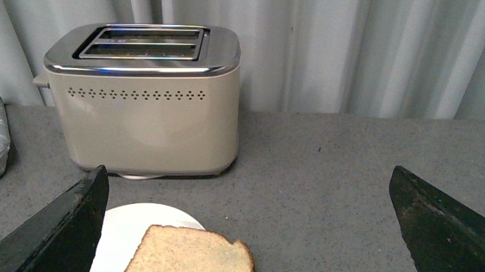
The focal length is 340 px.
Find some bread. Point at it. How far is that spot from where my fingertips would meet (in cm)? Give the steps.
Where the fingertips would meet: at (241, 175), depth ≈ 10.0 cm
Bread: at (180, 263), depth ≈ 36.0 cm
Forward = object depth − fingertip depth = 36.0 − 10.0 = 26.0 cm
Right of the fingertips ≈ -4.3 cm
Down from the fingertips ≈ 15.3 cm
Straight-line distance = √(forward² + right² + down²) = √(26.0² + (-4.3)² + 15.3²) = 30.5 cm
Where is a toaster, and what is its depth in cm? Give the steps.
Location: (146, 94)
Opposite edges: (54, 101), (238, 101)
Size in the image = 238 − 54 = 184 px
Actual size ≈ 23.6 cm
Distance from the camera = focal length × actual size ÷ size in the image = 340 × 23.6 ÷ 184 = 43.6 cm
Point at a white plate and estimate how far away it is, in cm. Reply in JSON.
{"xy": [126, 223], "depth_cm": 42.6}
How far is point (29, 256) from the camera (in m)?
0.065
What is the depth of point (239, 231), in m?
0.422
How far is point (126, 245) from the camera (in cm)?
40.5
